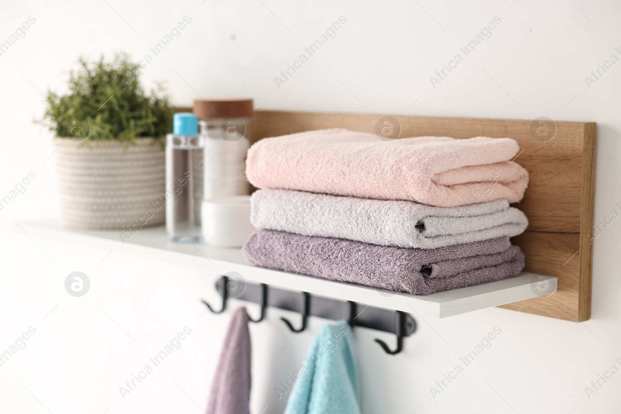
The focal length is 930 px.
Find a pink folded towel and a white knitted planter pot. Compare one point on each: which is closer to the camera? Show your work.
Pink folded towel: at (390, 166), depth ≈ 91.6 cm
White knitted planter pot: at (110, 182), depth ≈ 121.2 cm
Compare the depths: 91.6 < 121.2
Closer: pink folded towel
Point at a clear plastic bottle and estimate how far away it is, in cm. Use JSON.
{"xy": [184, 179], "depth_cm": 121.1}
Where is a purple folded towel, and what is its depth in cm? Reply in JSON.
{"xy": [385, 261], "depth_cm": 91.6}
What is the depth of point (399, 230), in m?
0.91
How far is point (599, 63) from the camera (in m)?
0.96
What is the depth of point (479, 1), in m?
1.02
